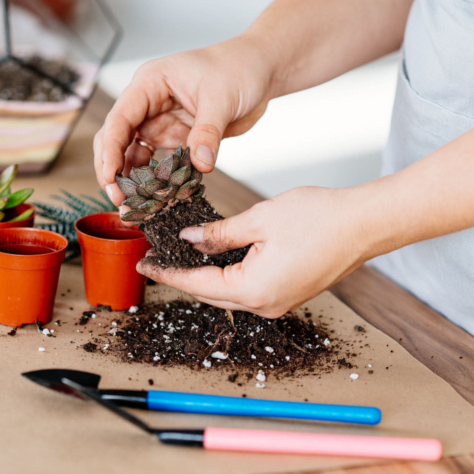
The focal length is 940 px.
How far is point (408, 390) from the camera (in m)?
0.574
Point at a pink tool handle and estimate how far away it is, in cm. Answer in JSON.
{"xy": [320, 445], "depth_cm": 50.0}
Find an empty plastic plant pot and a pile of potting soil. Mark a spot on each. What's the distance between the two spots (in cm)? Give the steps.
Empty plastic plant pot: at (23, 273), depth ≈ 61.3 cm
Pile of potting soil: at (220, 341), depth ≈ 60.8 cm
Offset across the image ≈ 13.6 cm
Depth offset = 61.3 - 60.8 = 0.5 cm
Total distance = sqrt(offset across the image^2 + depth offset^2) = sqrt(13.6^2 + 0.5^2) = 13.6 cm
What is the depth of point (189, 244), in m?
0.615
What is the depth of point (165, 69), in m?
0.690
